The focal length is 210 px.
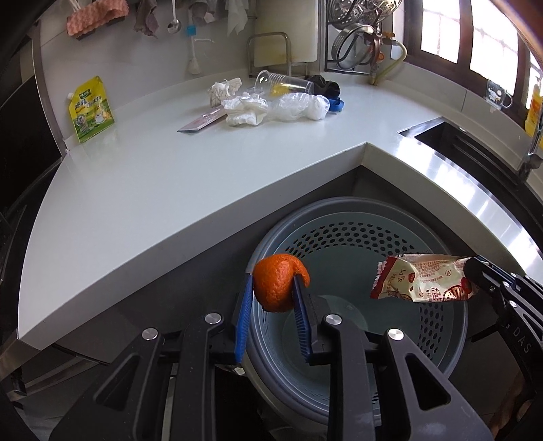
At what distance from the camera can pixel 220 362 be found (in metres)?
0.064

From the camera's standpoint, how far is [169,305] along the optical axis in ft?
0.630

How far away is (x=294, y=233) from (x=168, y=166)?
0.169 metres

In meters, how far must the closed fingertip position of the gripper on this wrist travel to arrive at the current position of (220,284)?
0.128

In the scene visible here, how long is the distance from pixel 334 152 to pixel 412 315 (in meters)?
0.272

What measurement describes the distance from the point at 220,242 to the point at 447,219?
262mm

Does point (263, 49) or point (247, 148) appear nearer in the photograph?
point (247, 148)

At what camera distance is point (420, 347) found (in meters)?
0.195

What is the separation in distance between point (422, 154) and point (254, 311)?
0.963 feet

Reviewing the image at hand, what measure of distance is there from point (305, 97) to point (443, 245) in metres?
0.278

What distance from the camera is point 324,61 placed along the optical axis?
0.463m

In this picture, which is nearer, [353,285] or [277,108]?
[277,108]

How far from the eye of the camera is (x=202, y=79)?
0.531m

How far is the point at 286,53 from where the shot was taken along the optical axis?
42.9 cm

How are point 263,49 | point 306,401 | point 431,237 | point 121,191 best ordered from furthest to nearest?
1. point 263,49
2. point 431,237
3. point 121,191
4. point 306,401

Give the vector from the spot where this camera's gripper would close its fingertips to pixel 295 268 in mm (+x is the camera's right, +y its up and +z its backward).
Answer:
(15, 10, 8)

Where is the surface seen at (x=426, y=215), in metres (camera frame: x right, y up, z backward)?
(0.202, 0.015, -0.217)

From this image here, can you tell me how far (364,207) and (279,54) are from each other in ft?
1.741

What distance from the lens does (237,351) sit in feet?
0.215

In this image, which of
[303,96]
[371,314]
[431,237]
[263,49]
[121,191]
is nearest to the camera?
[121,191]

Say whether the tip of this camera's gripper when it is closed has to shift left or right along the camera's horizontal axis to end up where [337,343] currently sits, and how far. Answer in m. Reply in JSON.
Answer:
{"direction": "right", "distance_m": 0.024}

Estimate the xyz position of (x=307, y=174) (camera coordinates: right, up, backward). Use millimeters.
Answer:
(36, 53, -201)

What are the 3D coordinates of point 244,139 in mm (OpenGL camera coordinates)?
(-34, 107, -238)

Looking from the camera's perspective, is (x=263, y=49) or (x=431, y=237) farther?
(x=263, y=49)

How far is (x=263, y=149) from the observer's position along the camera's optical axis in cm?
22.0

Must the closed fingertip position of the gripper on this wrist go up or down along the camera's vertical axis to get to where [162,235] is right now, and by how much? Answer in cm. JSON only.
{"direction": "up", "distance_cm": 2.8}

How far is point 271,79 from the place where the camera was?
0.306 metres
